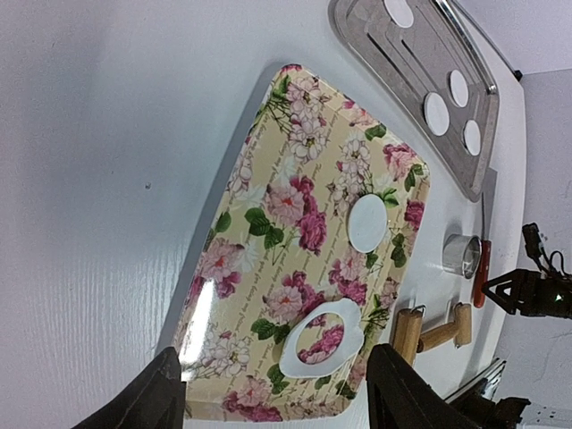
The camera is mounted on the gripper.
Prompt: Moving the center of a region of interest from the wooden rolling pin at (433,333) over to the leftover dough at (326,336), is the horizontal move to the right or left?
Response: left

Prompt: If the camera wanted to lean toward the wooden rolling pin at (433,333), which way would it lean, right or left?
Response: right

